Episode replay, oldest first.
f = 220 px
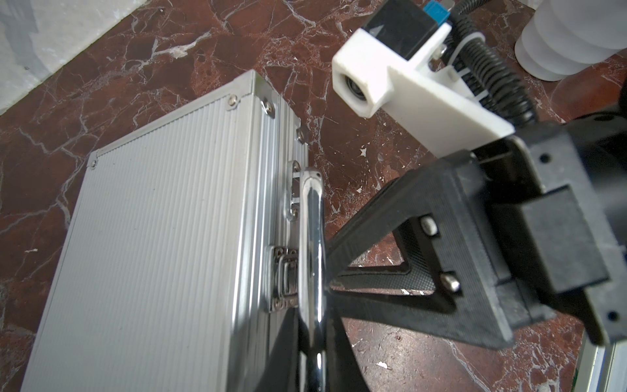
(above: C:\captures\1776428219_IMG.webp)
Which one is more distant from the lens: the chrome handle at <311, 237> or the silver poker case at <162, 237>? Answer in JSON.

{"answer": "silver poker case"}

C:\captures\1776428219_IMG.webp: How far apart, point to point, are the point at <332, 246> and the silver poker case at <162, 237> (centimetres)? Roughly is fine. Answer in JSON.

{"answer_cm": 9}

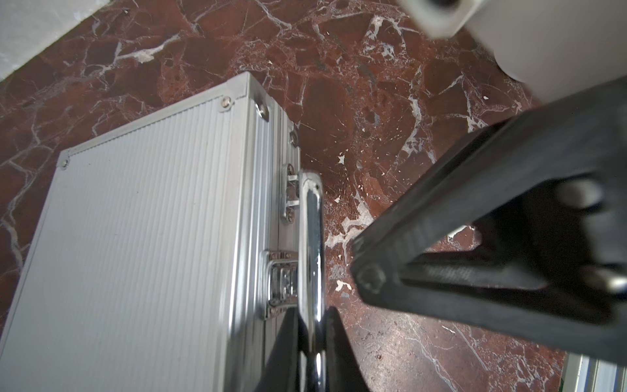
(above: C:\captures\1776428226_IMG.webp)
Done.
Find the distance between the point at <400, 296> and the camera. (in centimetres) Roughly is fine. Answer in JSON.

{"answer_cm": 8}

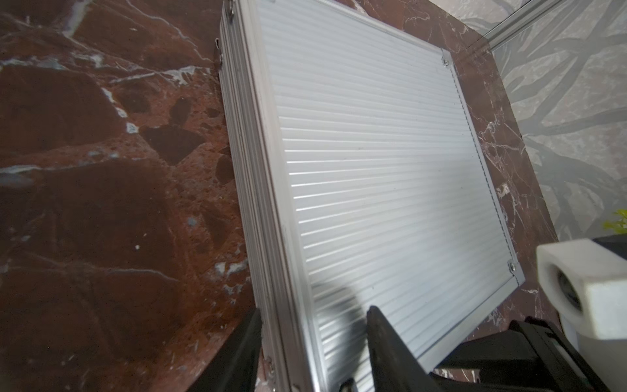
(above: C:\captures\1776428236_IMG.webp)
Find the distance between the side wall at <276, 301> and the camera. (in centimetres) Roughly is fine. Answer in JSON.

{"answer_cm": 10}

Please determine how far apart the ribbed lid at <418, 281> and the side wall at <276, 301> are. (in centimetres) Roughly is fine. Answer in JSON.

{"answer_cm": 8}

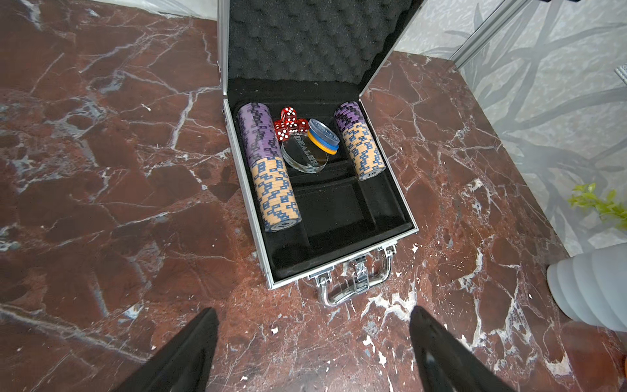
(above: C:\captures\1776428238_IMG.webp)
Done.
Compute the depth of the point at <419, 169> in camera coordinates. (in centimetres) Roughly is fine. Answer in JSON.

{"answer_cm": 39}

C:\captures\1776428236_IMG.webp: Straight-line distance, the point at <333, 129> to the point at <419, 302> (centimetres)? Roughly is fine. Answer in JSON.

{"answer_cm": 10}

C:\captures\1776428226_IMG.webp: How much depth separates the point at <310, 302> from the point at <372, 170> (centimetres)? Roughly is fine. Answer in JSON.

{"answer_cm": 20}

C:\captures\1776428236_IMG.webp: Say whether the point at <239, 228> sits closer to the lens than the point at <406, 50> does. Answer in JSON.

{"answer": true}

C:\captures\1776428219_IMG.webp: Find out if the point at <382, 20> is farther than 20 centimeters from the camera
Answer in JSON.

{"answer": false}

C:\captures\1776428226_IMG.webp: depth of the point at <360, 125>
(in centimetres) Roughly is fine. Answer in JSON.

{"answer_cm": 29}

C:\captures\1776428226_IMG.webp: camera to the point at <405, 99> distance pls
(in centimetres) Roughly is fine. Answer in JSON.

{"answer_cm": 31}

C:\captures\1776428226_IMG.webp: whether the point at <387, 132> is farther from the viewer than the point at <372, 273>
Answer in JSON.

{"answer": true}

